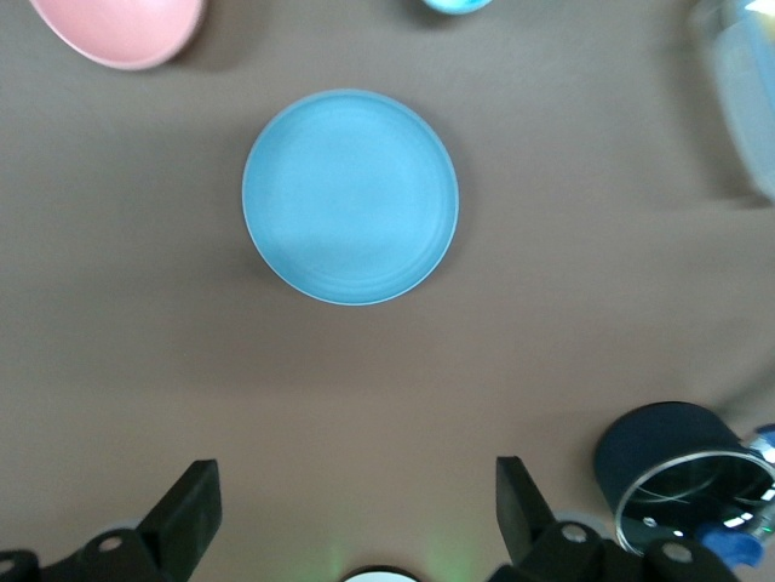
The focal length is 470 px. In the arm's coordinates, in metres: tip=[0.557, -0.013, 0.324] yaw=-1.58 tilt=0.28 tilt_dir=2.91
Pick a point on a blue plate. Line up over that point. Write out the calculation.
Blue plate: pixel (349, 195)
Spot straight below the gripper: (396, 230)
Gap right in the image ≈ -0.044 m
Gap up in the image ≈ 0.033 m
Image right, in the arm's axes = (cos(yaw), sin(yaw)) = (cos(-1.58), sin(-1.58)) = (-0.009, -1.000)
Image up, in the arm's axes = (-sin(yaw), cos(yaw)) = (1.000, -0.009)
Move = gap right × image right + gap up × image up = -0.044 × (-0.009, -1.000) + 0.033 × (1.000, -0.009) = (0.033, 0.044) m
New position = tip + move = (0.557, -0.013) + (0.033, 0.044) = (0.590, 0.031) m
Length of the move = √(0.033² + 0.044²) = 0.055 m
Already lined up (within 0.02 m)? 0.055 ≥ 0.02, so no
